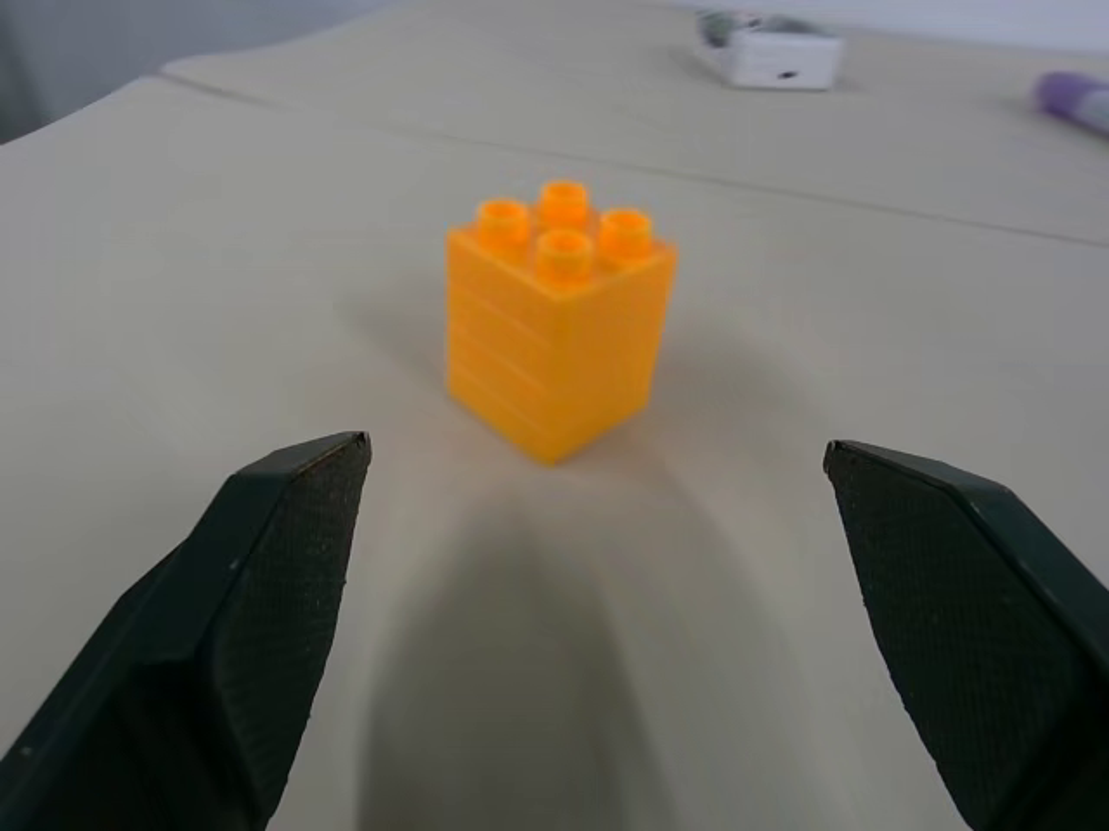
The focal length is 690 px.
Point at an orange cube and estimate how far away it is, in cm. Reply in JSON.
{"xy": [558, 319], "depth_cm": 12.0}
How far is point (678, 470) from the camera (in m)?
0.134
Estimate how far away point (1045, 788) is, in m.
0.060
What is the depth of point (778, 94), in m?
0.336
